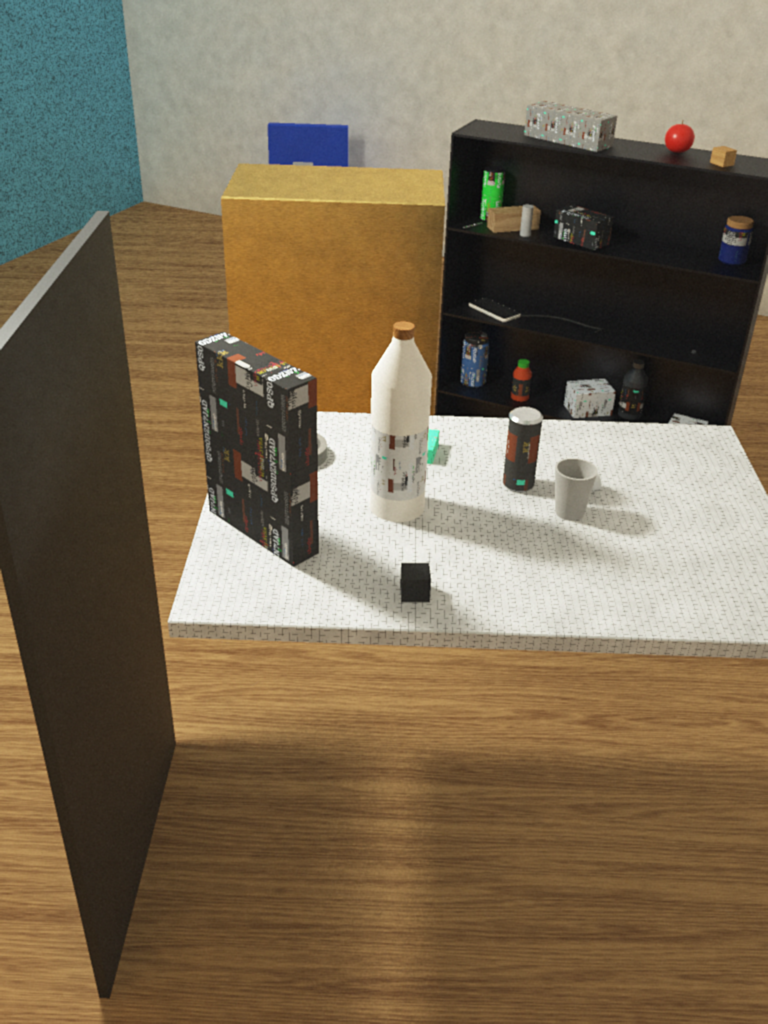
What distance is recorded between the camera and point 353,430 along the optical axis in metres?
1.85

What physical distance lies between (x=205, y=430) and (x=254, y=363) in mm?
177

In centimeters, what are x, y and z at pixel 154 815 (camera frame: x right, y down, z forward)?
(-49.4, 65.4, 221.4)

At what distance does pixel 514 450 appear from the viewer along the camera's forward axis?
5.399 feet

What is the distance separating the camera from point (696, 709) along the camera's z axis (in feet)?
8.38

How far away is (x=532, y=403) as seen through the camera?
9.400ft

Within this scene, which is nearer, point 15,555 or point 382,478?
point 15,555

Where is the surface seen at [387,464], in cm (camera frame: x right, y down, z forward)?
(0.5, -7.2, 155.4)

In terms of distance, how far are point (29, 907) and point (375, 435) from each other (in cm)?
124.5

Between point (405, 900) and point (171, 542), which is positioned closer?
point (405, 900)

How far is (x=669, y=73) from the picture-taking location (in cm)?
430.5

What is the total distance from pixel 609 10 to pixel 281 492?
3669mm

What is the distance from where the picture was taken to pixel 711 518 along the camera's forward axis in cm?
163.9

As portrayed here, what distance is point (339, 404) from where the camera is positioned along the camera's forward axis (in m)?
3.32

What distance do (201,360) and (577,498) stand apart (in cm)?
60.7

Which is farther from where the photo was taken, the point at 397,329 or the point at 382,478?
the point at 382,478

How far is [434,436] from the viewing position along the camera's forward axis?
5.828ft
